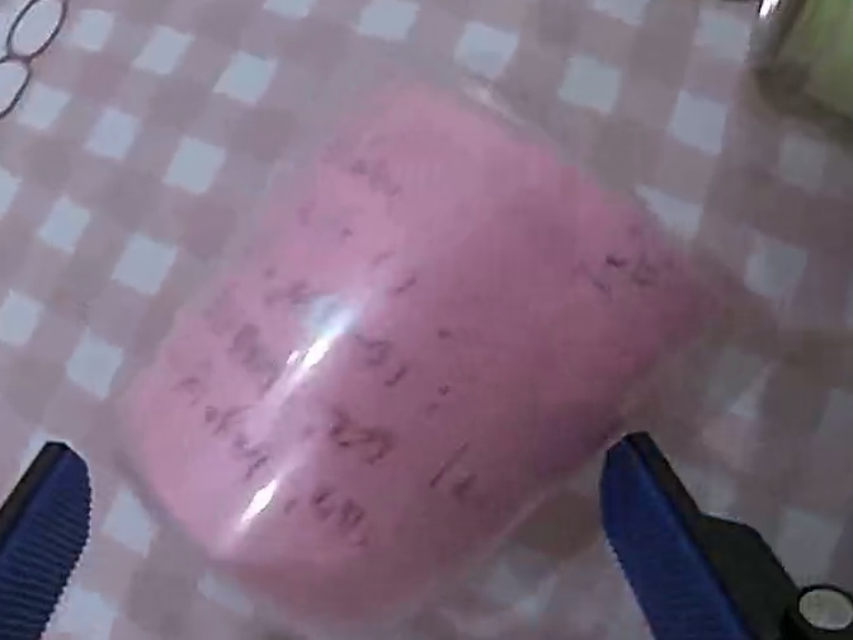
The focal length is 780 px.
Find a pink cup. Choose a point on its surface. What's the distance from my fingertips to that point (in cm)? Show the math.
Where the fingertips would meet: at (342, 446), depth ≈ 13.1 cm
Pink cup: at (437, 318), depth ≈ 9.8 cm
Ahead = object depth - fingertip depth = 9.8 - 13.1 = -3.3 cm
Right of the fingertips ≈ 1.2 cm
Down from the fingertips ≈ -2.5 cm
Straight-line distance = √(ahead² + right² + down²) = √((-3.3)² + 1.2² + (-2.5)²) = 4.3 cm
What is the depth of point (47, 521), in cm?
9.8
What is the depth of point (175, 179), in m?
0.17
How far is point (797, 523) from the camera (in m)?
0.12
